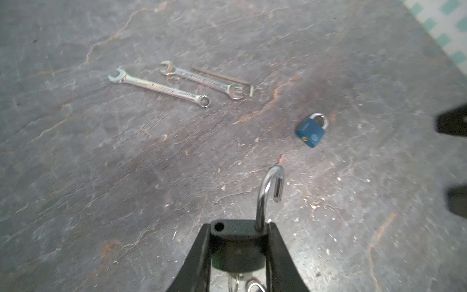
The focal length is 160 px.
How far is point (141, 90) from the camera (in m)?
0.266
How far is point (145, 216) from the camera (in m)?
0.208
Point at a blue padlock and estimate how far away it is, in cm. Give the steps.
Location: (310, 132)
Opposite edges: (305, 121), (322, 136)
Apparent span = √((322 − 305)² + (136 − 121)²) = 23 px
Real span ≈ 3.6 cm
Distance = focal length × real span / apparent span = 160 × 3.6 / 23 = 25.0 cm
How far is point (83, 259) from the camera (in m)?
0.185
